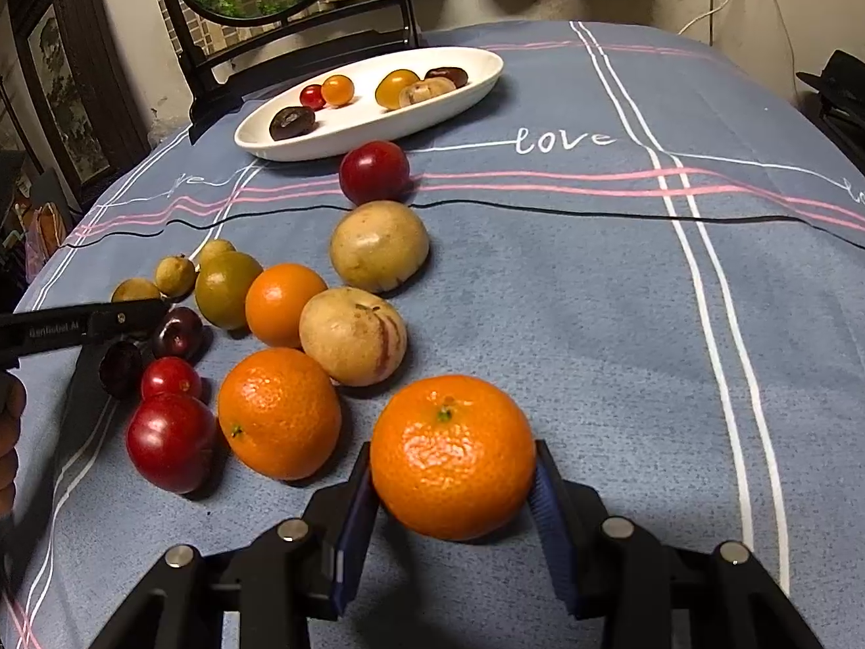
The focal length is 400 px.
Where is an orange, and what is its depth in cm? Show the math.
Position in the image: (453, 447)
Endpoints: (370, 457), (535, 457)
Size in pixels = 535 - 370 = 165 px
Actual size ≈ 4.2 cm
Depth = focal length * actual size / size in pixels = 400 * 4.2 / 165 = 10.2 cm
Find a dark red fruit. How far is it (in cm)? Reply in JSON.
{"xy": [376, 171], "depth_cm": 20.4}
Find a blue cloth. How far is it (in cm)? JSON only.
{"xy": [778, 388], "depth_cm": 11.8}
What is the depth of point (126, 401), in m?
0.17
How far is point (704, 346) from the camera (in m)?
0.14
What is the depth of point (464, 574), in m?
0.11
